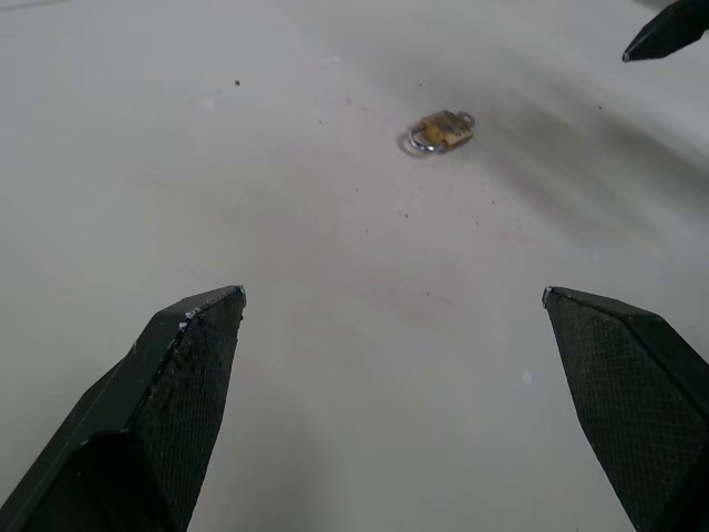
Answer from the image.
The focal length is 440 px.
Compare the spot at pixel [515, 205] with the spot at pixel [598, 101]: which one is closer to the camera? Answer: The spot at pixel [515, 205].
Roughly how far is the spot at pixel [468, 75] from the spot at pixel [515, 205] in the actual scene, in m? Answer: Around 0.116 m.
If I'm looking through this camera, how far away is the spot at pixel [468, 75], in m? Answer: Around 0.293 m.
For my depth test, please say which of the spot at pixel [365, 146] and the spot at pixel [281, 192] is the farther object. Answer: The spot at pixel [365, 146].
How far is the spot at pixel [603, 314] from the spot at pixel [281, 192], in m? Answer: Around 0.142 m.
